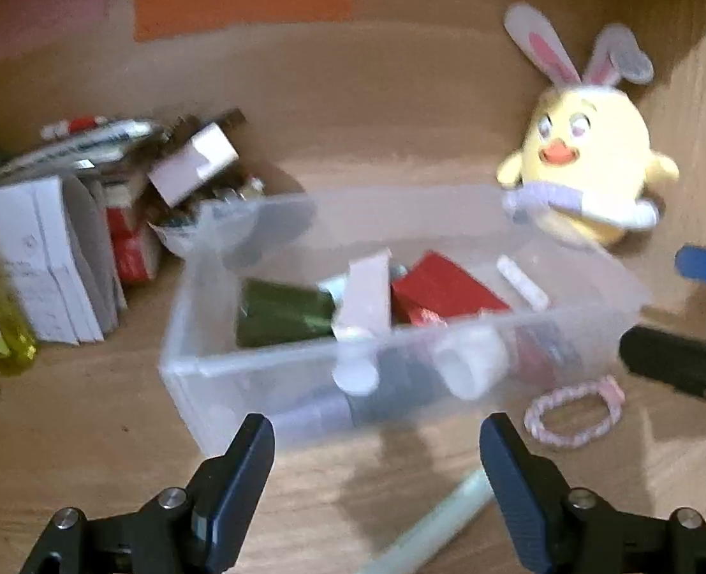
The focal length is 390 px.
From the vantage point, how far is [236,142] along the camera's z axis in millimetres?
361

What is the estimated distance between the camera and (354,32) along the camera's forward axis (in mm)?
327

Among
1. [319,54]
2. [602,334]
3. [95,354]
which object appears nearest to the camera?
[602,334]

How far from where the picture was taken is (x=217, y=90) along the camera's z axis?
0.328m

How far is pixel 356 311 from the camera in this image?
8.91 inches

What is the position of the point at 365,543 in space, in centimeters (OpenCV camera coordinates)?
(0.4, 11.4, 14.8)

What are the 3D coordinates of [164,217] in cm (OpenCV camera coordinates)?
(-16.0, -6.1, 30.3)

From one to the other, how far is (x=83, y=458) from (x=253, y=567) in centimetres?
12.4

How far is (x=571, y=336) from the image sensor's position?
18.6cm

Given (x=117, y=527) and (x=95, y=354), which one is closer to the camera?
(x=117, y=527)

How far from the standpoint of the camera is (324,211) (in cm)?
28.1

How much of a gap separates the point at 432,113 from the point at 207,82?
234 millimetres

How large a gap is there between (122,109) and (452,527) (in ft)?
1.381

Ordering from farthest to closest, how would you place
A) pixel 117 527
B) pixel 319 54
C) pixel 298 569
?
pixel 319 54
pixel 298 569
pixel 117 527

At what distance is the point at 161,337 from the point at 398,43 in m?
0.347

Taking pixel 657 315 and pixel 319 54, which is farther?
pixel 319 54

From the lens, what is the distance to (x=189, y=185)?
298 mm

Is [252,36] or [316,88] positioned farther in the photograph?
[316,88]

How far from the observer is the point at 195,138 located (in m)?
0.288

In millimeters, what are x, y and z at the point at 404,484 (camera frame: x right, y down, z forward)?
(25, 97, 174)

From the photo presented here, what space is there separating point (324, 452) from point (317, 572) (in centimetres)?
6.6

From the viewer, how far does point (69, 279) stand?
0.727 ft

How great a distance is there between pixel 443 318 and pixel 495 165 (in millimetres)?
285
